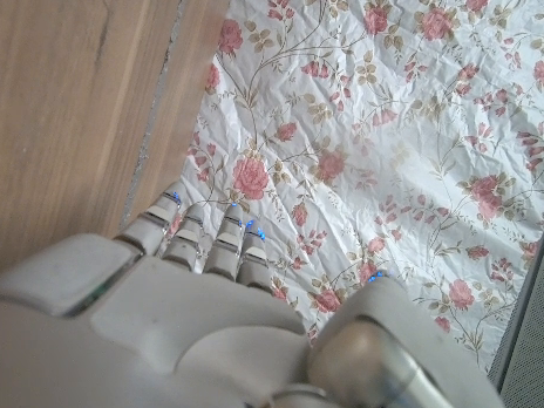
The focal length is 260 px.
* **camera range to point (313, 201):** 58.3 centimeters
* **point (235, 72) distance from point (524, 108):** 61.0 centimeters
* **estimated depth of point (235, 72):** 54.3 centimeters
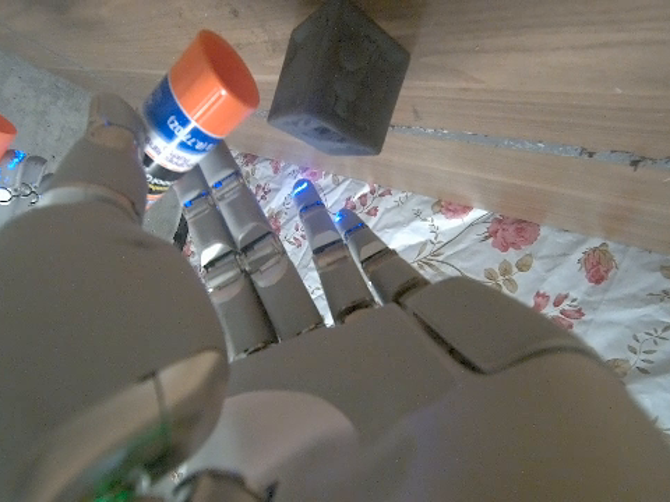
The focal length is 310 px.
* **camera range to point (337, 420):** 5.6 centimeters
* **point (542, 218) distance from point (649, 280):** 12.6 centimeters
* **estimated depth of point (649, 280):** 41.0 centimeters
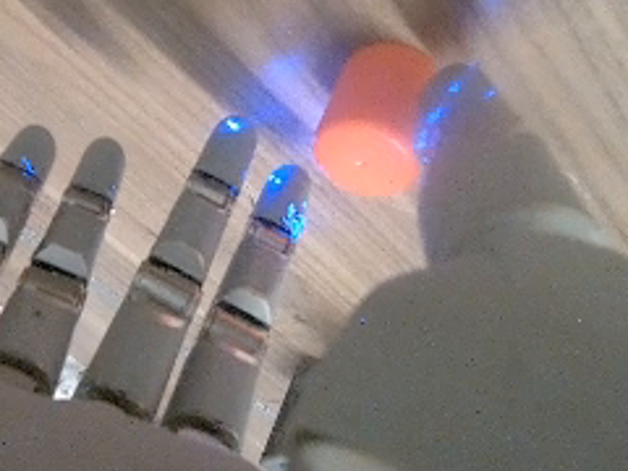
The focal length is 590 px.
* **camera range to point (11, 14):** 19.0 centimeters
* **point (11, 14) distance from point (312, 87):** 11.0 centimeters
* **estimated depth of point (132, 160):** 23.7 centimeters
